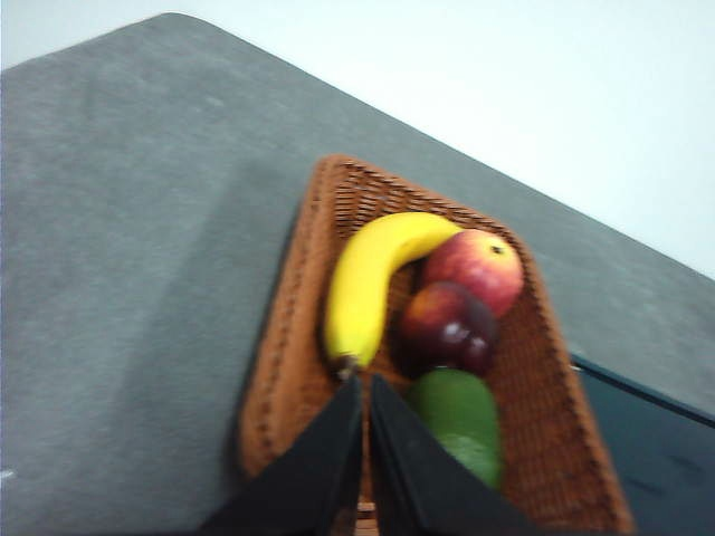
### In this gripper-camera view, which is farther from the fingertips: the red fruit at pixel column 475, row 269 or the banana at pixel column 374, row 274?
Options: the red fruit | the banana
the red fruit

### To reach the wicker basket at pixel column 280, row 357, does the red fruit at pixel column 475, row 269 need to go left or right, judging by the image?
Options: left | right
left

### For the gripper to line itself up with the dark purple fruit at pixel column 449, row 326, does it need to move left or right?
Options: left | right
right

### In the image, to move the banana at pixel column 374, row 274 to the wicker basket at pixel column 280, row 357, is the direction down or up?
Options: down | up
down

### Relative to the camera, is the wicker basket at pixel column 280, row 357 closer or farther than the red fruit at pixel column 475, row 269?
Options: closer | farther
closer

